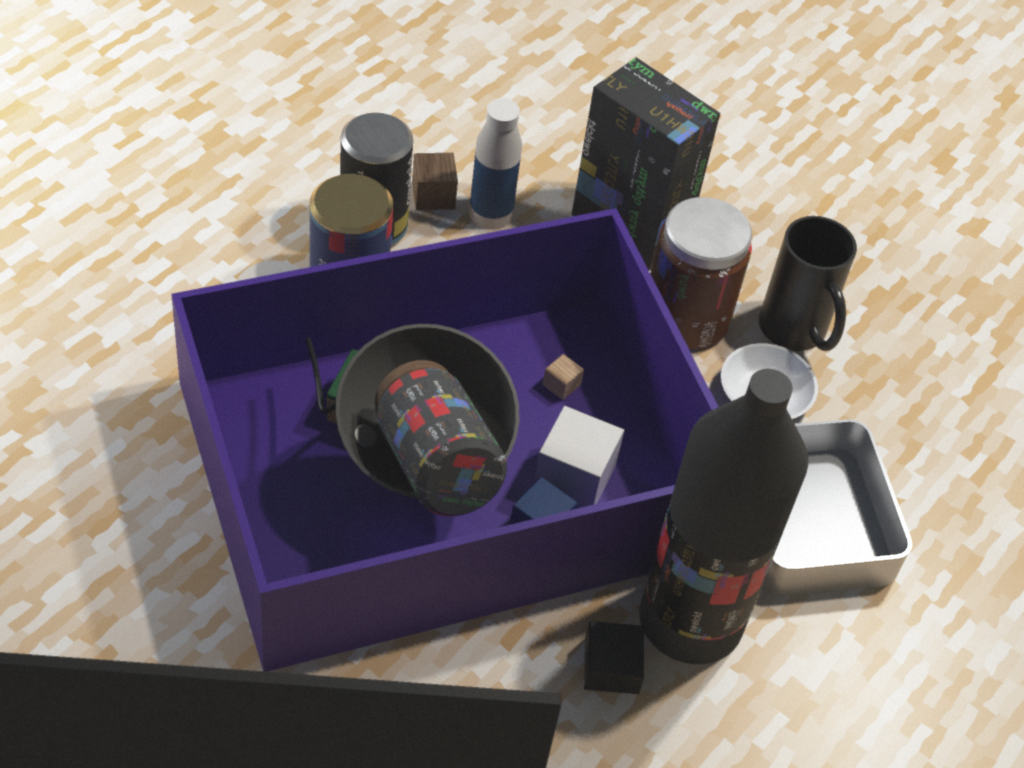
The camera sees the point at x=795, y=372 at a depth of 1.59 metres.
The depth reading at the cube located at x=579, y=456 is 1.44 metres.
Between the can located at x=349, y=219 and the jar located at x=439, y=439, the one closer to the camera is the jar.
